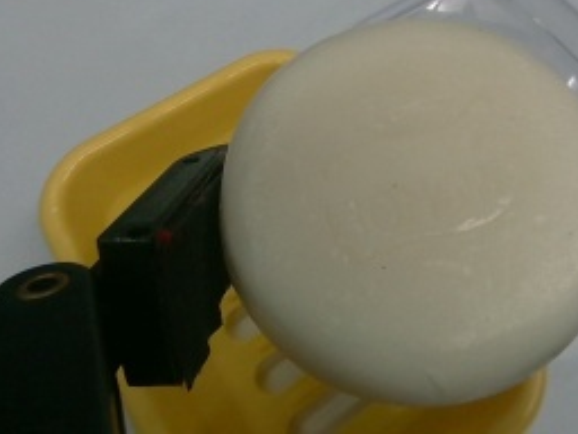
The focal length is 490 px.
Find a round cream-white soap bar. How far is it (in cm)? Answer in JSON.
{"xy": [423, 195], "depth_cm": 7.2}
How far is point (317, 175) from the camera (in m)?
0.07
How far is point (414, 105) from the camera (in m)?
0.08
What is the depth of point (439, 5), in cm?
20.9
